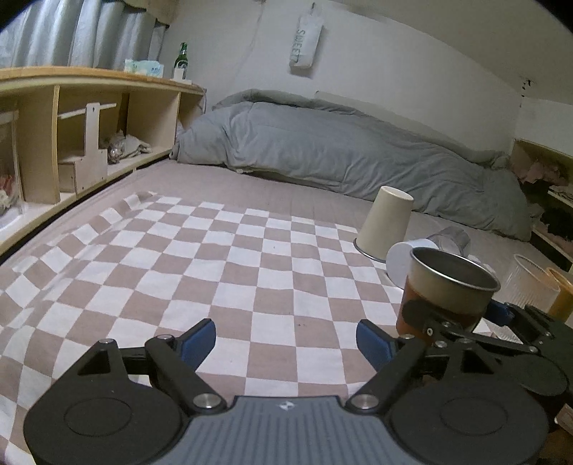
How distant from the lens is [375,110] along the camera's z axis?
3.886 ft

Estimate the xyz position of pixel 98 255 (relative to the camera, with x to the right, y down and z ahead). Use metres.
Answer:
(-0.225, -0.003, 0.265)

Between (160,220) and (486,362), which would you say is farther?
(160,220)

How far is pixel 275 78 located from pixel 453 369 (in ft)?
4.623

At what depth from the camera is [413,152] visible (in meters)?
1.085

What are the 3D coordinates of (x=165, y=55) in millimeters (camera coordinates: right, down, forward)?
(-637, -1080, 1005)

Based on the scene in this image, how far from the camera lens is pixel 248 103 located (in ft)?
3.306

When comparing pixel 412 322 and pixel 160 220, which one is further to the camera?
pixel 160 220

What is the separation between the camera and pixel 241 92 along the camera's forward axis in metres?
1.060

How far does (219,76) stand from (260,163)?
66.3 cm

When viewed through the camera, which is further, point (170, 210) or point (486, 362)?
point (170, 210)

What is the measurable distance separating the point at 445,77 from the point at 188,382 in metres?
1.707

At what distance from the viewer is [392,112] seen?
1183mm

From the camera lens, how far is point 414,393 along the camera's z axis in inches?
2.30

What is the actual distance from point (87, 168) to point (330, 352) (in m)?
0.616

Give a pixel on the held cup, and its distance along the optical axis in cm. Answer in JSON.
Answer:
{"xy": [446, 290], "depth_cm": 16.1}

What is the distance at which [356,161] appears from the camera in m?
0.975

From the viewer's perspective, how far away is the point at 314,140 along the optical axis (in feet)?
3.137
